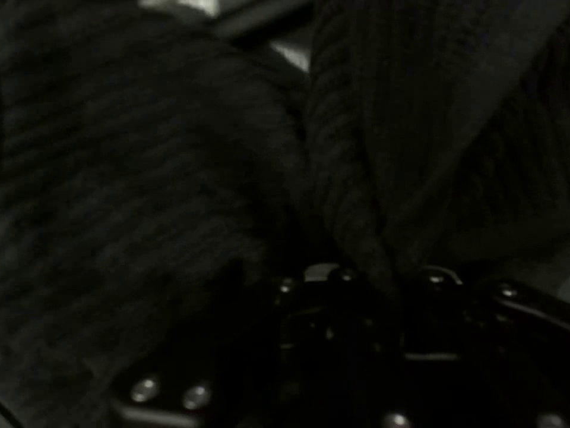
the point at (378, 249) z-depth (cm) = 13
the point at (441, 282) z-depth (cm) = 12
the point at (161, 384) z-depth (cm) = 8
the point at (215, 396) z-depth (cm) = 9
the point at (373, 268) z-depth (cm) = 13
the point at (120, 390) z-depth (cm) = 8
